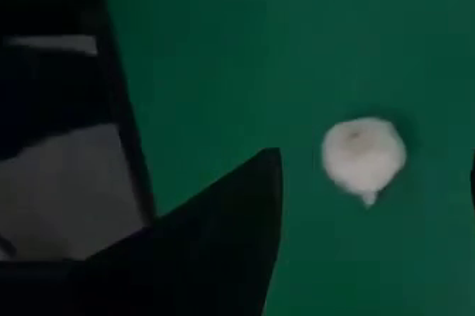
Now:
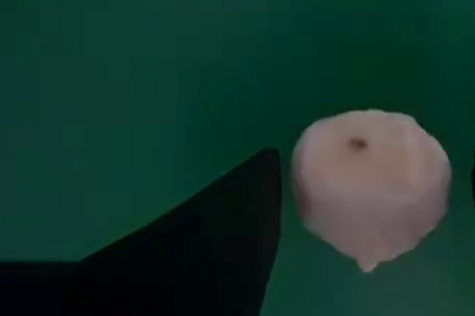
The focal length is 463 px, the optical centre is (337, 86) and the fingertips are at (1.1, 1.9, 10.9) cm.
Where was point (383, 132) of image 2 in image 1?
[368, 129]
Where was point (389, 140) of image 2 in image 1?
[371, 132]
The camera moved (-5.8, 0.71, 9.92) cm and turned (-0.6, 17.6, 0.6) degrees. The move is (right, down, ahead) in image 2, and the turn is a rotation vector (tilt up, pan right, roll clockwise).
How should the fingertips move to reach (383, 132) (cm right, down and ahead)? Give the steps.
In image 1: (368, 129)
Lens distortion: small
Corrected for the turn = (368, 129) rotated by (0.6, -17.6, -0.6) degrees = (224, 126)
Shift in x = 224 - 383 = -159 px
Pixels from centre = 224 - 337 = -113 px
Depth = (focal length * move right - pixels from centre * move ahead) / shift = (463 * (-5.8) - (-113) * 9.92) / (-159) = (-2685.4 - (-1120.96)) / (-159) = -1564.44 / (-159) = 9.8 cm
Right of the camera = (x - centre x) * depth / focal length = (383 - 337) * 9.8 / 463 = 1.0 cm
Down from the camera = (y - centre y) * depth / focal length = (132 - 86) * 9.8 / 463 = 1.0 cm
Offset = (right, down, depth) - fingertips = (1.0, 1.0, 9.8) - (1.1, 1.9, 10.9) = (-0.1, -0.9, -1.1) cm
Would closing now pinch that exact spot? maybe
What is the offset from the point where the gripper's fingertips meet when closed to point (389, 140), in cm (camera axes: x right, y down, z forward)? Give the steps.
In image 1: (371, 132)
Lens distortion: small
Corrected for the turn = (371, 132) rotated by (0.6, -17.6, -0.6) degrees = (227, 129)
Shift in x = 227 - 389 = -162 px
Pixels from centre = 227 - 337 = -110 px
Depth = (focal length * move right - pixels from centre * move ahead) / shift = (463 * (-5.8) - (-110) * 9.92) / (-162) = (-2685.4 - (-1091.2)) / (-162) = -1594.2 / (-162) = 9.8 cm
Right of the camera = (x - centre x) * depth / focal length = (389 - 337) * 9.8 / 463 = 1.1 cm
Down from the camera = (y - centre y) * depth / focal length = (140 - 86) * 9.8 / 463 = 1.1 cm
Offset = (right, down, depth) - fingertips = (1.1, 1.1, 9.8) - (1.1, 1.9, 10.9) = (0.0, -0.8, -1.1) cm
Would closing now pinch that exact spot? maybe
